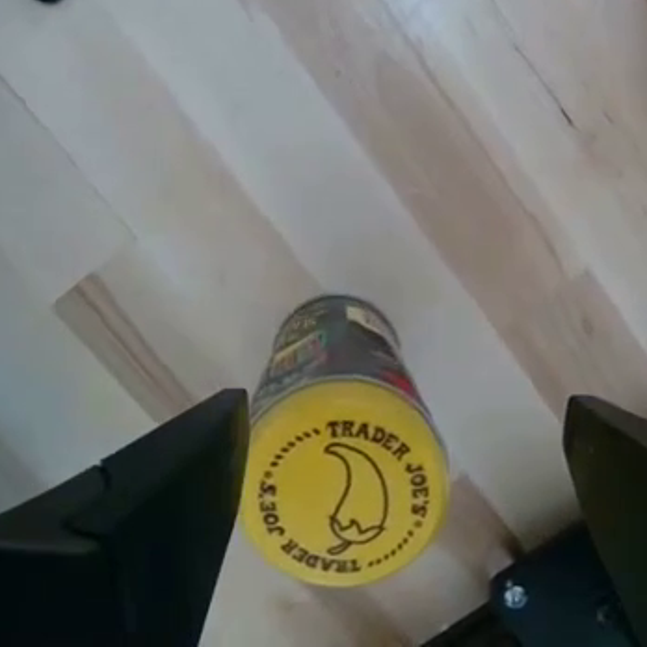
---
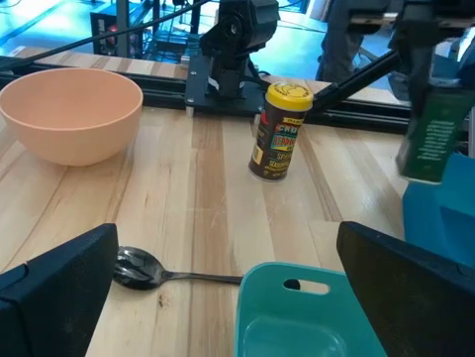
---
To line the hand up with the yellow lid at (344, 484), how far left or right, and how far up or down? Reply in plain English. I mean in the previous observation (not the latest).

Approximately 1.2 cm to the left and 2.6 cm down.

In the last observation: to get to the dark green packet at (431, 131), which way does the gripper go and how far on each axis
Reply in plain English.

You'd move 17.9 cm to the right, 0.5 cm up and 16.6 cm forward.

